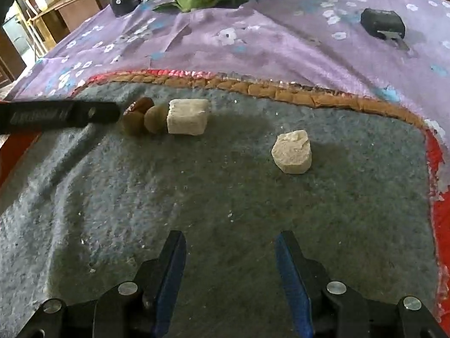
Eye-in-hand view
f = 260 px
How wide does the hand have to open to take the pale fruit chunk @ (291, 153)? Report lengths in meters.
0.025 m
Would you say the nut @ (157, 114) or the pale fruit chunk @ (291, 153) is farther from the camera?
The nut
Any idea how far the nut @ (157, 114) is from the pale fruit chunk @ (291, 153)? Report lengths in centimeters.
10.6 cm
